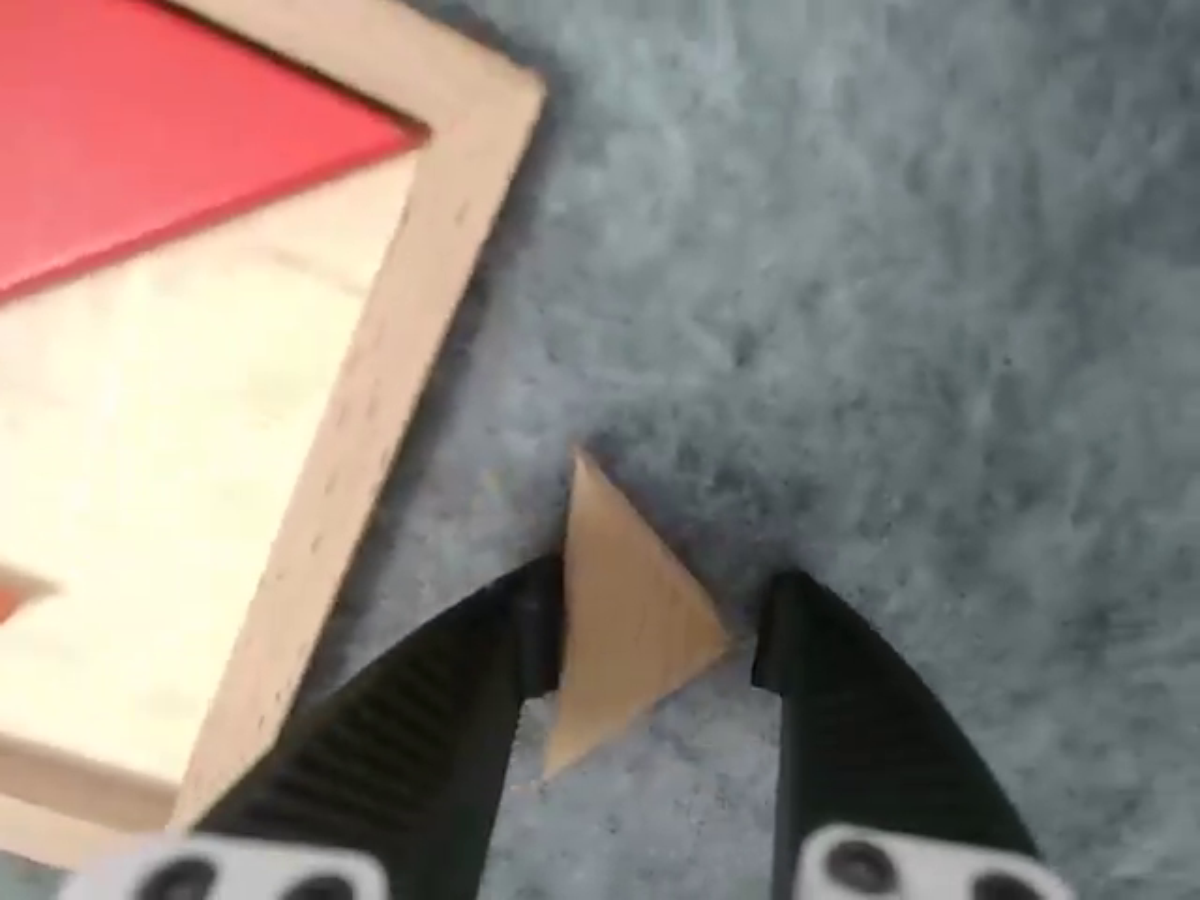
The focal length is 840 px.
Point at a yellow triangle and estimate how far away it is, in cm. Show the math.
Pixel: (644, 627)
Endpoints: (566, 614), (721, 629)
Apparent size = √((721 − 566)² + (629 − 614)²) = 156 px
True size ≈ 2.1 cm
Distance from the camera = focal length × true size ÷ apparent size = 840 × 2.1 ÷ 156 = 11.3 cm
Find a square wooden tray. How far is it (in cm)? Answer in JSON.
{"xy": [72, 801], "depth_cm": 11.4}
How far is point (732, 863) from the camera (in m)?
0.134
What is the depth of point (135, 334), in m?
0.102
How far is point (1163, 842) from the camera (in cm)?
13.7
